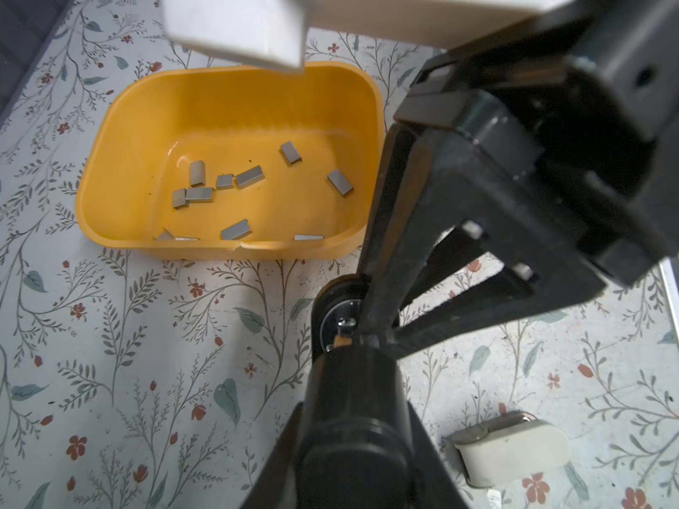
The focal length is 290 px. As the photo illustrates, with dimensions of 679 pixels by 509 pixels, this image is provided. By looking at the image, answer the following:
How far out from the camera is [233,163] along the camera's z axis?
1.005 feet

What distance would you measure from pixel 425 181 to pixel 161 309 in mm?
277

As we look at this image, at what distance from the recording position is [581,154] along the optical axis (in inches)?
2.30

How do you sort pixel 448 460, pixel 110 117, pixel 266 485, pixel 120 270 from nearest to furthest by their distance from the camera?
pixel 266 485, pixel 448 460, pixel 110 117, pixel 120 270

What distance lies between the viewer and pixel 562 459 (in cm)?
16.7

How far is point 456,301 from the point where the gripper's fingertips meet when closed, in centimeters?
5.3

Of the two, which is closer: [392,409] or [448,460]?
[392,409]

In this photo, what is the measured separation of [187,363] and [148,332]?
0.156 ft

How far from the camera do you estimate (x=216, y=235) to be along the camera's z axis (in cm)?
28.2

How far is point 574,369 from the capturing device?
0.213m

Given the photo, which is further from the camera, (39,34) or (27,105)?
(39,34)

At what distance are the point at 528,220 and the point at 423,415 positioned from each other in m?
0.193

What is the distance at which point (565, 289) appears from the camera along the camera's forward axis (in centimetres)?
8.0

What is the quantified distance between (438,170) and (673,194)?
0.043m

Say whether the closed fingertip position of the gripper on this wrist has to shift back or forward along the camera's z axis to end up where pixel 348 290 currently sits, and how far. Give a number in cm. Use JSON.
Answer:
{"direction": "forward", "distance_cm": 1.8}

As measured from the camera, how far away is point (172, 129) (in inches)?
12.14

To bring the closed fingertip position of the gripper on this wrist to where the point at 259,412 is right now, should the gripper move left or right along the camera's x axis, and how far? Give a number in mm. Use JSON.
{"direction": "left", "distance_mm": 66}

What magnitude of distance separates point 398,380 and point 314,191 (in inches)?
9.13

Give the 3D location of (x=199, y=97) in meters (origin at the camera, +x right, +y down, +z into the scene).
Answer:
(-0.136, -0.144, 0.286)

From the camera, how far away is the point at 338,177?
0.280 m

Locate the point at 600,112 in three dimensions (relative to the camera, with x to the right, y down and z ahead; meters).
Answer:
(0.045, -0.023, 0.048)

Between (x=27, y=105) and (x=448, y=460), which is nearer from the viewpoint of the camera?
(x=448, y=460)

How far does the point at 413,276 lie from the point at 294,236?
19.7 cm

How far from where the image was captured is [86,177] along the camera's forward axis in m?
0.240

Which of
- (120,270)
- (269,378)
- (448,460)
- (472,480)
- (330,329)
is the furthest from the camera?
(120,270)

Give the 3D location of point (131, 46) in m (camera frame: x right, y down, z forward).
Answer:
(-0.274, -0.258, 0.390)

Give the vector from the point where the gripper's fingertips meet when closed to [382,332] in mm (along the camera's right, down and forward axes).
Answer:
(13, -25, 8)
